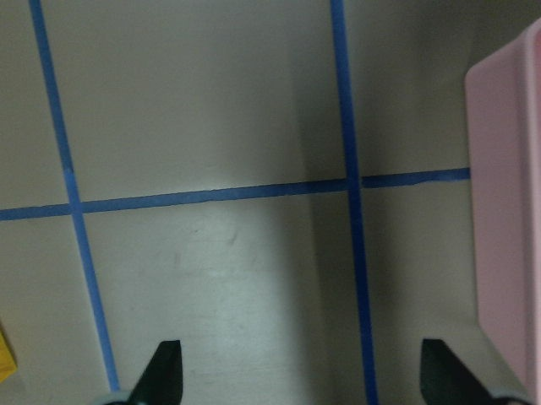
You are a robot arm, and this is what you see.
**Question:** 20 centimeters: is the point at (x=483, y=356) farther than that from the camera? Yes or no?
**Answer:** Yes.

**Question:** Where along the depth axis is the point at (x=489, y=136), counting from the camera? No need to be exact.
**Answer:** Roughly 30 centimeters.

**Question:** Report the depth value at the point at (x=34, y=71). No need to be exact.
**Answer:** Roughly 31 centimeters.

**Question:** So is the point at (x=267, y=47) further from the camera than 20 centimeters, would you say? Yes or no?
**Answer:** Yes.

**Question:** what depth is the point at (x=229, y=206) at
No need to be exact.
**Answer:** Roughly 33 centimeters.

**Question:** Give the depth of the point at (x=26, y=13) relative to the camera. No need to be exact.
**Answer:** Roughly 30 centimeters.

